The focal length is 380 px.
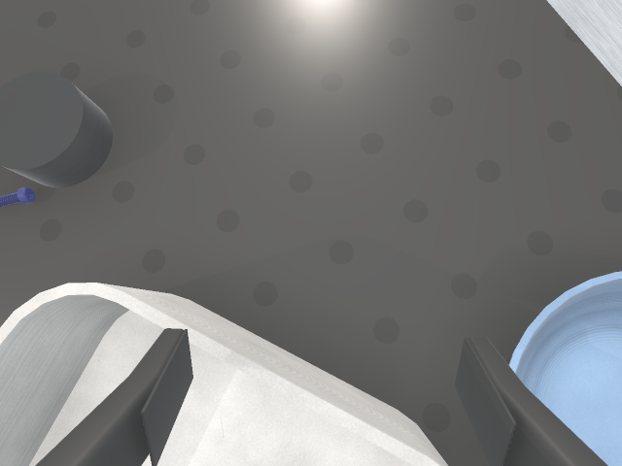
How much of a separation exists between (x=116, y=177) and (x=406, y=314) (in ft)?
0.609

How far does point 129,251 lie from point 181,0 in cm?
17.1

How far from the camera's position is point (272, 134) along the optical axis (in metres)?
0.226

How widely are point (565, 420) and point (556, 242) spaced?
0.287 ft

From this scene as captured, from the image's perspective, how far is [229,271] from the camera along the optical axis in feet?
0.685

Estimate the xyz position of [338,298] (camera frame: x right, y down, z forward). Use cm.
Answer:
(1.5, 3.5, 20.2)

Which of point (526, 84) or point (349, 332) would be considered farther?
point (526, 84)

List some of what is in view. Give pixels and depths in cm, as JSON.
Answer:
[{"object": "cylinder", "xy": [51, 130], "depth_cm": 20.4}, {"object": "bolt", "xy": [18, 197], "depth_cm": 21.8}]

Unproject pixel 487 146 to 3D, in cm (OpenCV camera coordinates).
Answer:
(10.0, -5.0, 21.5)

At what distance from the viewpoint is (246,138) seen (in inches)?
8.90

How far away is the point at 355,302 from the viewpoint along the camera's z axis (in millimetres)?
201

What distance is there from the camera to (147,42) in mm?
246

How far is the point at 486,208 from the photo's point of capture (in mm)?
207

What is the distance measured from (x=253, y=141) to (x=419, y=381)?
0.161 metres

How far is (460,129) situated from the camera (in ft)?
0.716

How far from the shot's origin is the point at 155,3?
0.829ft

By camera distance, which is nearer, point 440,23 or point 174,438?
point 174,438

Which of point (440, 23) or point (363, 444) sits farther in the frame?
point (440, 23)
